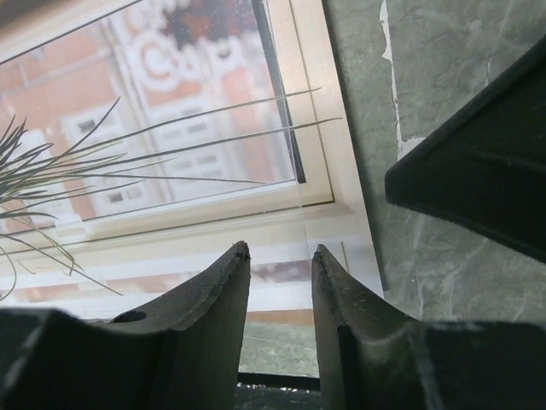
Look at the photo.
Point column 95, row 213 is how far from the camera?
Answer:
~0.233 meters
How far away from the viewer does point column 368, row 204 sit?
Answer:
~0.173 meters
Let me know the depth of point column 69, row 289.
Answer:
~0.265 meters
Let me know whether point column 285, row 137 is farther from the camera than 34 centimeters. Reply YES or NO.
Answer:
NO
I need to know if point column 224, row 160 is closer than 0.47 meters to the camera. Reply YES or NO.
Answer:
YES
